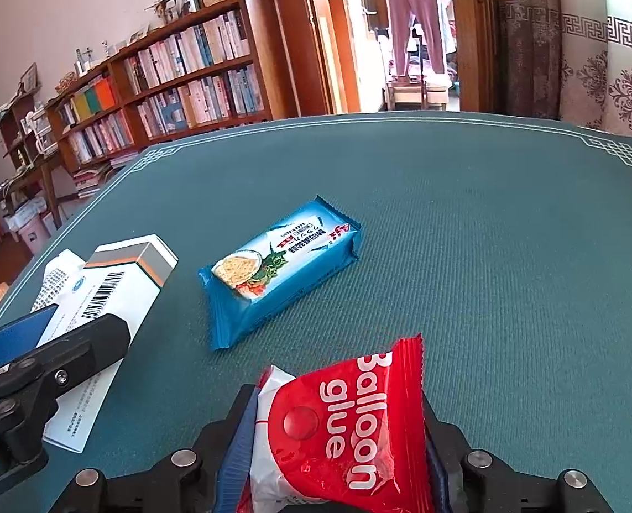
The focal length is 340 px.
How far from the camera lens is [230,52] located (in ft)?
3.876

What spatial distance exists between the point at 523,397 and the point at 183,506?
0.134 m

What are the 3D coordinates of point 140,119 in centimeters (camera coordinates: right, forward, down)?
(-90.4, 150.6, -73.9)

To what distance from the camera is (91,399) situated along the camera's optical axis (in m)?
0.104

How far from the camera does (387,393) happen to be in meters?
0.093

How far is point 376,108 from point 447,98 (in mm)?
735

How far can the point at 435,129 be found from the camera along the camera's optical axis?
34.2cm

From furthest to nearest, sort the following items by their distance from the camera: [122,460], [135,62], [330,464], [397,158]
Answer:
[135,62] → [397,158] → [122,460] → [330,464]

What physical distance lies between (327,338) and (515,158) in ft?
0.824

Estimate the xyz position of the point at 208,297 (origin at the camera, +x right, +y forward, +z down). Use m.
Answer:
(-0.061, 0.187, 0.022)

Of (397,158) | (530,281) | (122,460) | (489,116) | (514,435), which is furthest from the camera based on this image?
(489,116)

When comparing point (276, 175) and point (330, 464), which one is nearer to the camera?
point (330, 464)

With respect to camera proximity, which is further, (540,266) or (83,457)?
(540,266)

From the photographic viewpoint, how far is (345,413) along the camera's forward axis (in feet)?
0.305

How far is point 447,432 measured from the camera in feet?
0.264

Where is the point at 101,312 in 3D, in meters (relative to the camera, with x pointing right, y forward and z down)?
(-0.089, 0.119, 0.020)

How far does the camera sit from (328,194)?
270 mm

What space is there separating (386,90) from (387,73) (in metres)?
0.272

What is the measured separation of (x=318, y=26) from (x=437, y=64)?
1424 millimetres

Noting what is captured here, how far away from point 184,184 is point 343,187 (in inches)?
7.51

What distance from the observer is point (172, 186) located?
1.202ft

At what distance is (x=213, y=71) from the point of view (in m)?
1.232

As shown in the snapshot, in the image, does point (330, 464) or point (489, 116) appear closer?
point (330, 464)
